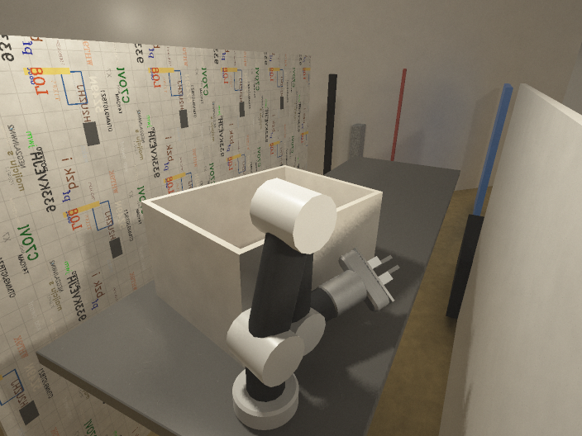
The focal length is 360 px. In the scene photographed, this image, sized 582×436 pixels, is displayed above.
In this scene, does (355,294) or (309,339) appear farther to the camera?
(355,294)

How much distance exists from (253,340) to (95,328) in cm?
39.9

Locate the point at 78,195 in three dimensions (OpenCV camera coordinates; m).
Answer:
(-0.563, -0.059, 0.961)

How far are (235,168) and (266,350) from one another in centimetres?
119.2

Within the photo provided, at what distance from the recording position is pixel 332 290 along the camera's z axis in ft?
1.96

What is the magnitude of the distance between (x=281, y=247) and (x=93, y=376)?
41.0 centimetres

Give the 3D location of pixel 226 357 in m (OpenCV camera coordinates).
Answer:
(-0.112, 0.245, 0.623)

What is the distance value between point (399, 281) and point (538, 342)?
0.47m

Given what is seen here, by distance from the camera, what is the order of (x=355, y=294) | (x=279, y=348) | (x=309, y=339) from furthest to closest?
(x=355, y=294)
(x=309, y=339)
(x=279, y=348)

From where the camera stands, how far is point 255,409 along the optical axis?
1.604ft

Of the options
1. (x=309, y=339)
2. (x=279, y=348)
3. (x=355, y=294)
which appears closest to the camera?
(x=279, y=348)

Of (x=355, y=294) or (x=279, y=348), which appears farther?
(x=355, y=294)

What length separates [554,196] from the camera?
464 millimetres

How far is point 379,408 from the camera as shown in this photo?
1.51 meters

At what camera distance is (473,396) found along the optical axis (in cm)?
73.9

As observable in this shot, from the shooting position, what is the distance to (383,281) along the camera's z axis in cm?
65.5

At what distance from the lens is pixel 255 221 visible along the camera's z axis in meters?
0.46

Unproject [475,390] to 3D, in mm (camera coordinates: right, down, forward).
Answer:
(384, 360, 724)

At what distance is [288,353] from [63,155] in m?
0.79

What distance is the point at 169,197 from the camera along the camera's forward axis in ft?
2.40

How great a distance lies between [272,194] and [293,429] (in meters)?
0.34

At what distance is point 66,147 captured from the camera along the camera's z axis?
912mm

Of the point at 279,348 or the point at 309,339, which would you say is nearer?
the point at 279,348
